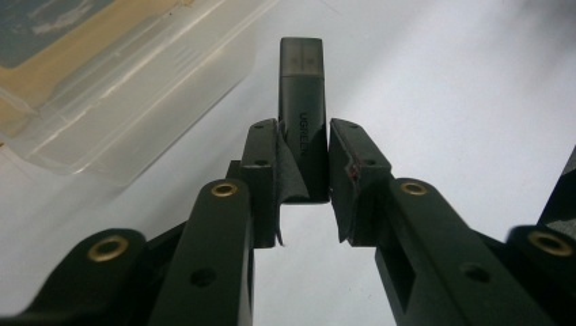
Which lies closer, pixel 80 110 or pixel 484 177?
pixel 80 110

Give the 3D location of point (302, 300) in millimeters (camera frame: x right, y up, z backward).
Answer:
(8, -83, -178)

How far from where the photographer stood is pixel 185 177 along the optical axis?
19.2 centimetres

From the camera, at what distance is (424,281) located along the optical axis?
0.057 metres

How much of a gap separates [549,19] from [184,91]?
0.328 m

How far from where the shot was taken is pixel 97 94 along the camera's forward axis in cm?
20.0

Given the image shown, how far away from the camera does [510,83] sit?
24.3 centimetres

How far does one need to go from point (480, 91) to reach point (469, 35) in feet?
0.179

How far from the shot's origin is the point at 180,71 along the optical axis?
0.699 feet

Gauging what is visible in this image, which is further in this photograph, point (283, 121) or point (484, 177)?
point (484, 177)

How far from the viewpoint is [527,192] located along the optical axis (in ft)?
0.710

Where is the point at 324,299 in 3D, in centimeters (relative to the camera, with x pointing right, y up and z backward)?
(2.2, -8.3, -17.9)

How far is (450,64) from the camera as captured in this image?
0.796 ft

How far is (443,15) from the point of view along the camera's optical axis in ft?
0.843

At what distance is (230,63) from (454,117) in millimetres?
177

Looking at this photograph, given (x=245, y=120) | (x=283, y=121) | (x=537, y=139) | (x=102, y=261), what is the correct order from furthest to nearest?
1. (x=537, y=139)
2. (x=245, y=120)
3. (x=283, y=121)
4. (x=102, y=261)

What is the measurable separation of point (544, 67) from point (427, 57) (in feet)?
0.348
